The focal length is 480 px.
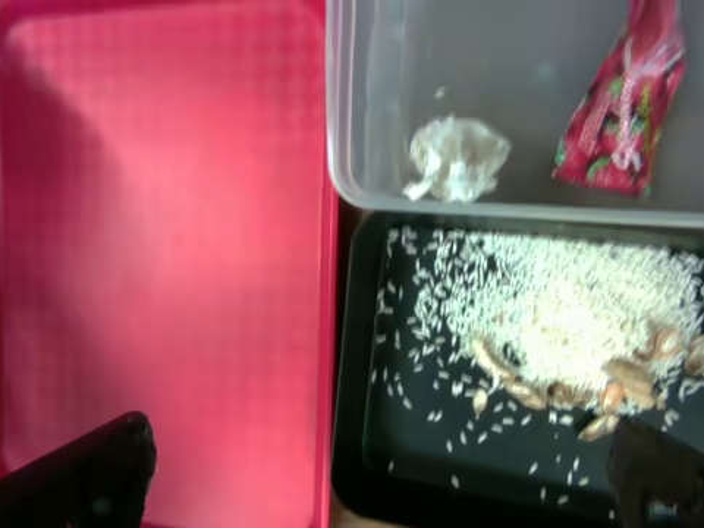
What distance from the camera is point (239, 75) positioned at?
33.0 cm

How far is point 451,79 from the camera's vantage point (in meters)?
0.289

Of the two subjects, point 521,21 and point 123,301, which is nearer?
point 521,21

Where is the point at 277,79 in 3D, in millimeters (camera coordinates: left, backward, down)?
(49, -322, -124)

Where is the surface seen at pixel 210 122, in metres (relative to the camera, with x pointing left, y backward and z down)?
(0.098, -0.338, -0.099)

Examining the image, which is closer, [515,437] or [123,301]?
[515,437]

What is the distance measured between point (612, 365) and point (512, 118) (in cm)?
15.7

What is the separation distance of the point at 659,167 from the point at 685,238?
43 mm

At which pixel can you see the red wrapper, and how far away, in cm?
[621, 94], 25.4 cm

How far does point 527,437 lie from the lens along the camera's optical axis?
289mm

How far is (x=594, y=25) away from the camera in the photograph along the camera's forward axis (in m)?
0.265

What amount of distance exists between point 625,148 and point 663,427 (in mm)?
164

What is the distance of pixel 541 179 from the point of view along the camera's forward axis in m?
0.276

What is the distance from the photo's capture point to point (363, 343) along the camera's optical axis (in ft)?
1.002

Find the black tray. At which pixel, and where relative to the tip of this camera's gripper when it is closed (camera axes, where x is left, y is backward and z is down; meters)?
(358, 442), offset (0.001, -0.218, 0.083)

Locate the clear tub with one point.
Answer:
[358,118]

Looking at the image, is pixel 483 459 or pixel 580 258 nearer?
pixel 580 258

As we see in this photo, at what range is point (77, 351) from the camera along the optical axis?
38.1cm

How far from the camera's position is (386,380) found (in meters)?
0.313

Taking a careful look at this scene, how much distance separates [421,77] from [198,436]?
29.5 cm
